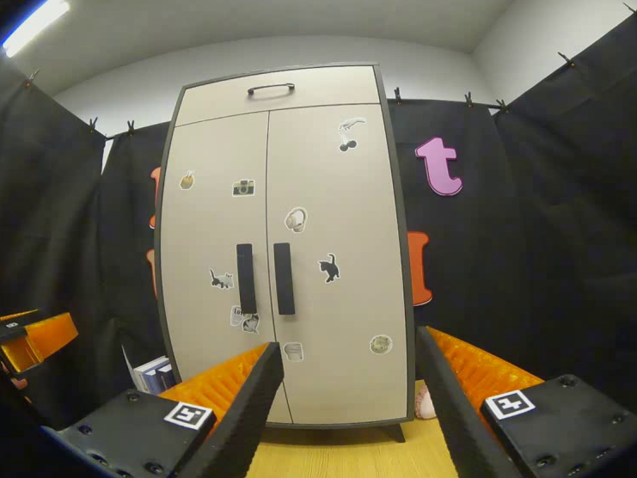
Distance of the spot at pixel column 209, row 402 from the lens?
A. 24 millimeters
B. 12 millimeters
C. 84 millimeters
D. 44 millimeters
C.

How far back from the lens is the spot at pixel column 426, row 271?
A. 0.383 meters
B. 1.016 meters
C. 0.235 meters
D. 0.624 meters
B.

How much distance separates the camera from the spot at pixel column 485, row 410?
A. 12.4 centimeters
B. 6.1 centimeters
B.

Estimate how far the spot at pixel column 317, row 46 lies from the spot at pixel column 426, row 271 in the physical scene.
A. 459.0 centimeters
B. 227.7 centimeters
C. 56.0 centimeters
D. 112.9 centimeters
B.

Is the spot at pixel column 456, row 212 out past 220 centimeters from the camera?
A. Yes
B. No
B.

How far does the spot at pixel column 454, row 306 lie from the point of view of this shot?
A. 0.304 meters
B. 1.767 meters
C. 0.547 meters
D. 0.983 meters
D.

